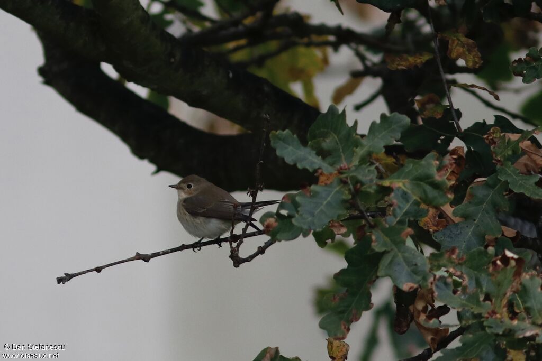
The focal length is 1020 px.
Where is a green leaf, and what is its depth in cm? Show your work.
Position in the image: (354, 289)
Opposite edges: (335, 337), (370, 240)
Apparent size = sqrt((370 - 335)^2 + (337 - 240)^2) = 103 px
Physical size: about 10.3 cm
Depth = focal length * physical size / apparent size = 1020 * 10.3 / 103 = 102.0 cm
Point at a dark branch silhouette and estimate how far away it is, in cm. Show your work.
Position in the image: (157, 255)
Opposite edges: (56, 277), (263, 230)
Apparent size = sqrt((263 - 56)^2 + (277 - 230)^2) = 212 px
Physical size: about 23.0 cm
Depth = focal length * physical size / apparent size = 1020 * 23.0 / 212 = 110.7 cm
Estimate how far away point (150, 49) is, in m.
1.253
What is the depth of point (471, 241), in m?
1.059
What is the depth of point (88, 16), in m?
1.256
